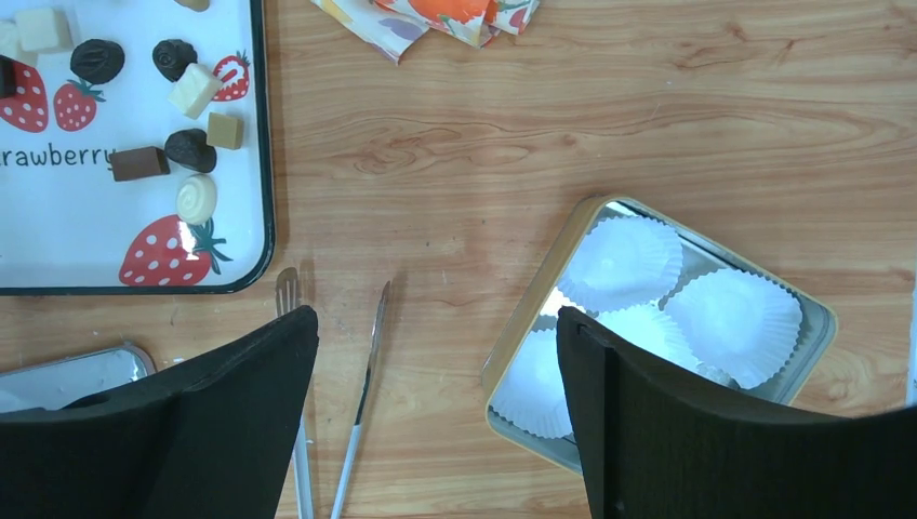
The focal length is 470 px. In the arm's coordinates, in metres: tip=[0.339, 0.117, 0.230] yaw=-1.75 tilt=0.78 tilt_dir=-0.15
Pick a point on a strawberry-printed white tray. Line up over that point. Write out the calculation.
Strawberry-printed white tray: at (96, 238)
Going straight down, the gripper lands at: (457, 259)
Error right in the image ≈ -0.281 m
Error up in the image ≈ 0.016 m
Image right, in the arm's axes = (cos(yaw), sin(yaw)) = (cos(-1.75), sin(-1.75)) = (-0.178, -0.984)
Image up, in the arm's axes = (-sin(yaw), cos(yaw)) = (0.984, -0.178)
Move = error right · image right + error up · image up = -0.281 · (-0.178, -0.984) + 0.016 · (0.984, -0.178) = (0.066, 0.274) m
Target = tip + move = (0.339, 0.117) + (0.066, 0.274) = (0.405, 0.391) m
Length of the move = √(0.066² + 0.274²) = 0.282 m
Lined up before moving (within 0.02 m)? 0.282 ≥ 0.02, so no
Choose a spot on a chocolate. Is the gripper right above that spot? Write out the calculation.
Chocolate: at (142, 162)
Going straight down, the gripper lands at: (457, 259)
Error right in the image ≈ -0.229 m
Error up in the image ≈ 0.072 m
Image right, in the arm's axes = (cos(yaw), sin(yaw)) = (cos(-1.75), sin(-1.75)) = (-0.178, -0.984)
Image up, in the arm's axes = (-sin(yaw), cos(yaw)) = (0.984, -0.178)
Move = error right · image right + error up · image up = -0.229 · (-0.178, -0.984) + 0.072 · (0.984, -0.178) = (0.112, 0.213) m
Target = tip + move = (0.339, 0.117) + (0.112, 0.213) = (0.451, 0.330) m
Length of the move = √(0.112² + 0.213²) = 0.241 m
Lined up (within 0.02 m)? 0.241 ≥ 0.02, so no
